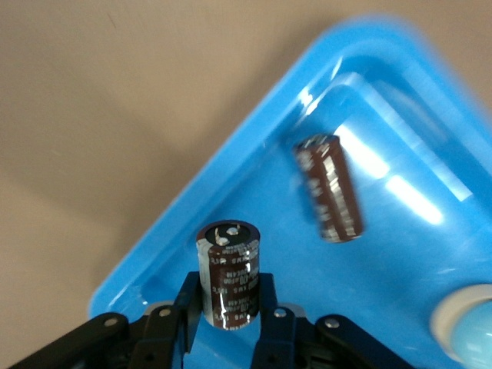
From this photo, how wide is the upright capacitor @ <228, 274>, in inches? 1.1
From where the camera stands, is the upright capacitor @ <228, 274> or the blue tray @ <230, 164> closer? upright capacitor
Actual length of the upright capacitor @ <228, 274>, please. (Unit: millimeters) 52
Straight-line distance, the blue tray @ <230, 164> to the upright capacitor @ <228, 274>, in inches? 2.3
